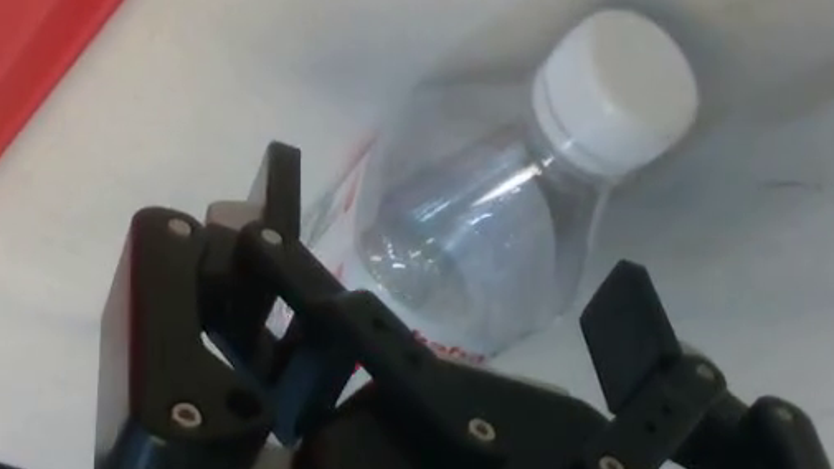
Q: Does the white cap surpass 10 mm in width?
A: yes
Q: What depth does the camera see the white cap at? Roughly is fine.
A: It's 205 mm away.
